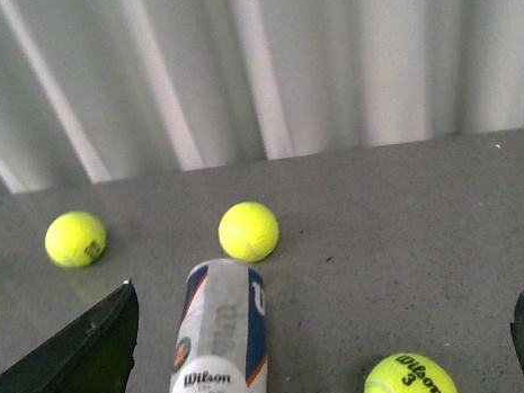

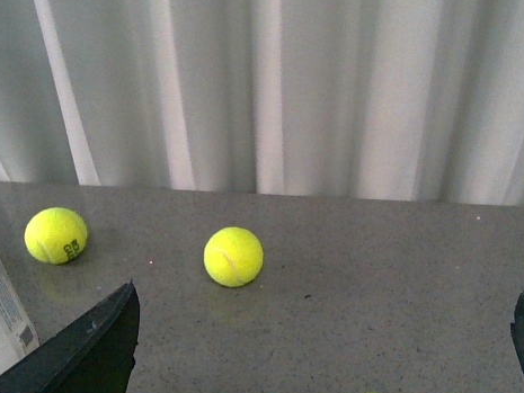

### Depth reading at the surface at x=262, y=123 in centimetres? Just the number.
65.2

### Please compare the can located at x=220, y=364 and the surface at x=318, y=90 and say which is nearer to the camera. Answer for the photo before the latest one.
can located at x=220, y=364

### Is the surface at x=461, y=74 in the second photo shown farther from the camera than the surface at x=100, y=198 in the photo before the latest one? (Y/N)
N.

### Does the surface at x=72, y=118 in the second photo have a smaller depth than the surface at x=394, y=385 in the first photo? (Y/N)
N.

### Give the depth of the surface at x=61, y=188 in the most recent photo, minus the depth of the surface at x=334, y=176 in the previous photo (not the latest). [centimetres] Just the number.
10.9

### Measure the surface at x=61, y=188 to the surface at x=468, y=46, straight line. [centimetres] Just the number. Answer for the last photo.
64.7

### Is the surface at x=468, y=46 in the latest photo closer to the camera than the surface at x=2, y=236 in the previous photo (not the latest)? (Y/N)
Y.

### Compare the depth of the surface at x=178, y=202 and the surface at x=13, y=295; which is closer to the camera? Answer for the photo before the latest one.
surface at x=13, y=295

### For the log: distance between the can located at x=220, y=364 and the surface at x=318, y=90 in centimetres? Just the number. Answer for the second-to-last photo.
41.8

